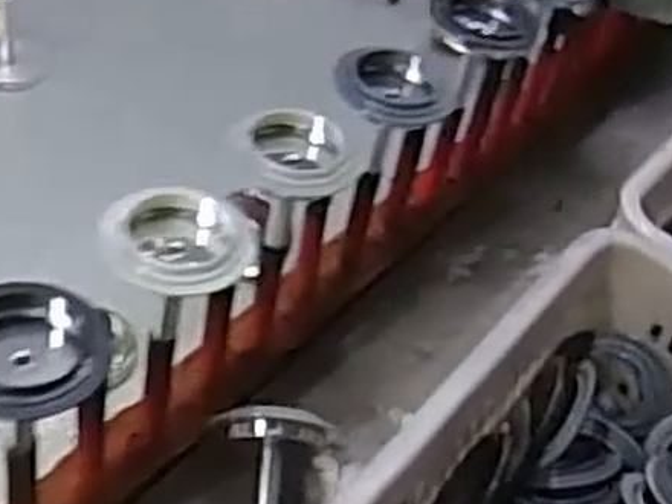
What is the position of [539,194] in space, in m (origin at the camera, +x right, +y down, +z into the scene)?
(0.170, -0.048, 0.931)

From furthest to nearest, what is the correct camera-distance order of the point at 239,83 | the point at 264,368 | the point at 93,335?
the point at 239,83, the point at 264,368, the point at 93,335

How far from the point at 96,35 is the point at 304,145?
1.287 feet

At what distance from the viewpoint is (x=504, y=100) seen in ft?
2.919

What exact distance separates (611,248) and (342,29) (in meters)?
0.401

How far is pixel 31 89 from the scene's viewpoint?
3.085 feet

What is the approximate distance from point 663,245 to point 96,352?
396 millimetres

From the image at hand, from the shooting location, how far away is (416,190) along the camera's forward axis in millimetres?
861

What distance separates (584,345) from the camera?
2.599 ft

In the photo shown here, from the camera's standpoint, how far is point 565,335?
31.24 inches

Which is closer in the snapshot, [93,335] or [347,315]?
[93,335]

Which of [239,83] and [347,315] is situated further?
[239,83]

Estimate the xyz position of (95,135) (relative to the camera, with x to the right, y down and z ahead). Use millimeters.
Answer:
(-203, -99, 950)

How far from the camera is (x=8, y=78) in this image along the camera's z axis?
937mm

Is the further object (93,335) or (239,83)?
(239,83)

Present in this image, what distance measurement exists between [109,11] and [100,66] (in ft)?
0.252

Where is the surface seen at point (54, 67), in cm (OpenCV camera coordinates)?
(-23.9, -15.6, 95.3)

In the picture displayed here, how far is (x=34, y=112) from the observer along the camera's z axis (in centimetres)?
94.0

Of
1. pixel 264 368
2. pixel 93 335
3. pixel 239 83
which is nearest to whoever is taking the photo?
pixel 93 335

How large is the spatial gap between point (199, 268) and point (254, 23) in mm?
498

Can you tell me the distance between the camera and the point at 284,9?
1058mm

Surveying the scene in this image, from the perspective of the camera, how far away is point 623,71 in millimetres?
1052

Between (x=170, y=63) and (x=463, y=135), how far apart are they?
28.7cm
